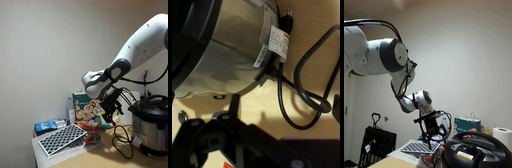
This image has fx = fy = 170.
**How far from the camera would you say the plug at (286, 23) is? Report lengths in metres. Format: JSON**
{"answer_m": 0.33}

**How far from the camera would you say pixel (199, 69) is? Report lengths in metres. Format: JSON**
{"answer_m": 0.20}

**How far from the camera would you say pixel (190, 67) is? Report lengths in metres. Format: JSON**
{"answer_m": 0.19}

